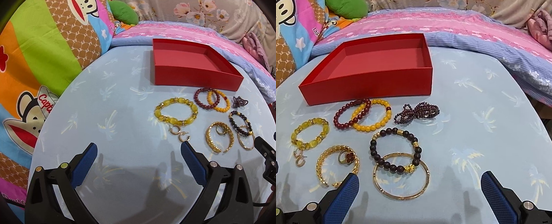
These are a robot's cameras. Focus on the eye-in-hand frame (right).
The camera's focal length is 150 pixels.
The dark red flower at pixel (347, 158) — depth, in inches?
Close to 6.2 inches.

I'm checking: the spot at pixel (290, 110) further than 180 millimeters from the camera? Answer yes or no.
Yes

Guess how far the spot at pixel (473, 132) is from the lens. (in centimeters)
Roughly 18.9 centimeters from the viewpoint.

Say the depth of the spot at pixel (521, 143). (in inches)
About 6.8 inches.

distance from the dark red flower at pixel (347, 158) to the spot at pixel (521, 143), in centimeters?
The distance is about 23.1 centimeters.

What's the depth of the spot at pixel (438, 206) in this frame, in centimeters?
Roughly 12.4 centimeters.

